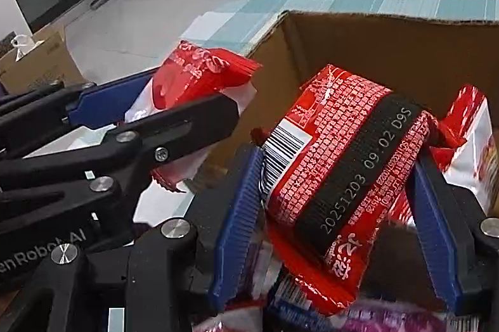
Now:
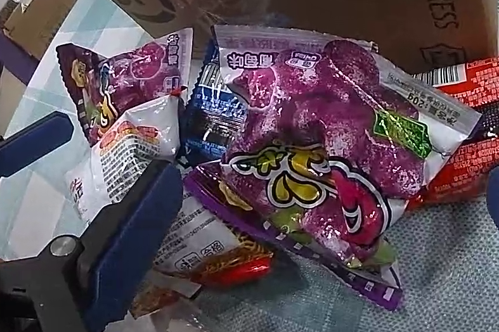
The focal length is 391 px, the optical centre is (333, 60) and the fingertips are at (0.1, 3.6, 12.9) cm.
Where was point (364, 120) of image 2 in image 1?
out of view
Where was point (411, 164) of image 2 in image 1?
out of view
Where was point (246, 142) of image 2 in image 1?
out of view
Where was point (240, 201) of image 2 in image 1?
out of view
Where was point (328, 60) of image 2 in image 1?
[413, 324]
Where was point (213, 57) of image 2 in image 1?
[287, 275]
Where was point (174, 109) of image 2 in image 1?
[259, 317]
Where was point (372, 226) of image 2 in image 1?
out of view
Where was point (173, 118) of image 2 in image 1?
[258, 323]
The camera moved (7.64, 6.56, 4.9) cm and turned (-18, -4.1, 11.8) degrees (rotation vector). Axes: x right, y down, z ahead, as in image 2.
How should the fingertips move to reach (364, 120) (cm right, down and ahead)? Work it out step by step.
Match in image 1: out of view, so can't triangulate
Depth ≈ 13.1 cm
Right of the camera = (x − centre x) × depth / focal length = (364 − 333) × 13.1 / 391 = 1.0 cm
Down from the camera = (y − centre y) × depth / focal length = (120 − 60) × 13.1 / 391 = 2.0 cm
From the fingertips = (right, down, depth) − fingertips = (1.0, 2.0, 13.1) − (0.1, 3.6, 12.9) = (0.9, -1.6, 0.2) cm
Between the fingers? maybe
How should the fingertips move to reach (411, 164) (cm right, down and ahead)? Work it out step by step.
Match in image 1: out of view, so can't triangulate
Depth ≈ 13.1 cm
Right of the camera = (x − centre x) × depth / focal length = (411 − 333) × 13.1 / 391 = 2.6 cm
Down from the camera = (y − centre y) × depth / focal length = (164 − 60) × 13.1 / 391 = 3.5 cm
From the fingertips = (right, down, depth) − fingertips = (2.6, 3.5, 13.1) − (0.1, 3.6, 12.9) = (2.5, -0.1, 0.2) cm
Between the fingers? maybe
